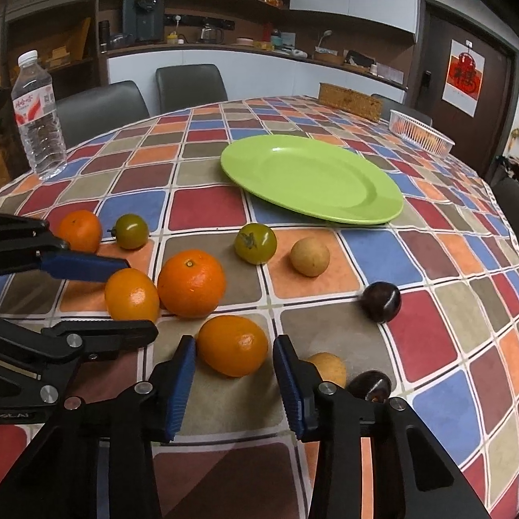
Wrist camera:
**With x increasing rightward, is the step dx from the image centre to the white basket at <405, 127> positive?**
yes

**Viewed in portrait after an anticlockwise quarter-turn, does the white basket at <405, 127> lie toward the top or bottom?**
top

